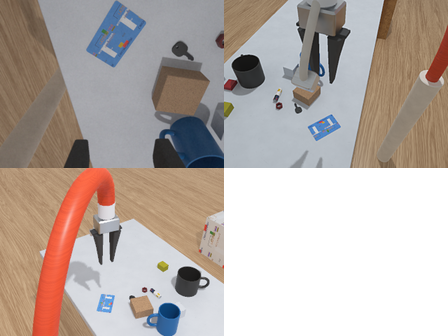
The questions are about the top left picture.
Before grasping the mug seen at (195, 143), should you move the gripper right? Yes.
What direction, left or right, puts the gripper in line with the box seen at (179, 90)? Right.
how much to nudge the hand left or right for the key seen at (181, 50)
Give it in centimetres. 10.4 centimetres to the right.
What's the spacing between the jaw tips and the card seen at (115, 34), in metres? 0.201 metres.
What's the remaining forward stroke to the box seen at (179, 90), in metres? 0.162 metres.
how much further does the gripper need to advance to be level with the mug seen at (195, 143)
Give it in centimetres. 13.4 centimetres.
